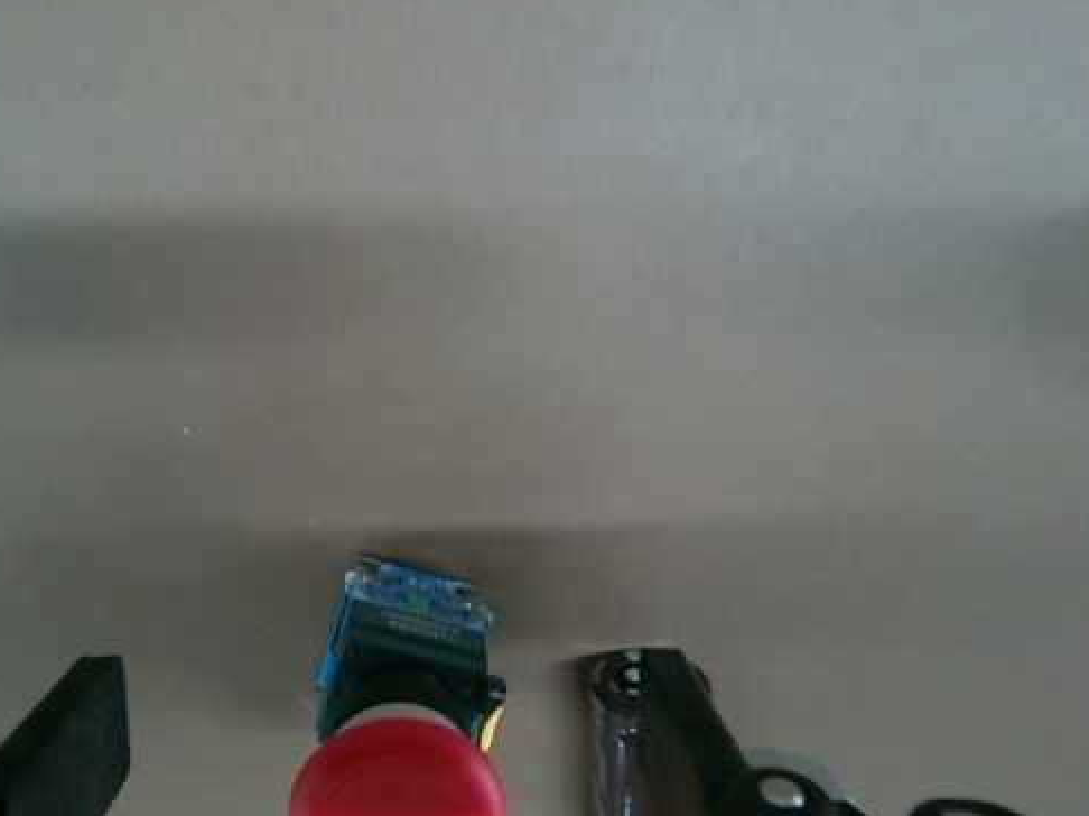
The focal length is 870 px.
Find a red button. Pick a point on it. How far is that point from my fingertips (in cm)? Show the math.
Where the fingertips would meet: at (387, 672), depth ≈ 16.4 cm
Red button: at (397, 810), depth ≈ 14.5 cm
Forward = object depth - fingertip depth = 14.5 - 16.4 = -1.9 cm
Right of the fingertips ≈ 0.3 cm
Down from the fingertips ≈ 1.6 cm
Distance = √(forward² + right² + down²) = √((-1.9)² + 0.3² + 1.6²) = 2.5 cm
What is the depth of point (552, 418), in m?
0.21
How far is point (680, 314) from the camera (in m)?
0.21
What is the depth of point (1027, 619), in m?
0.23
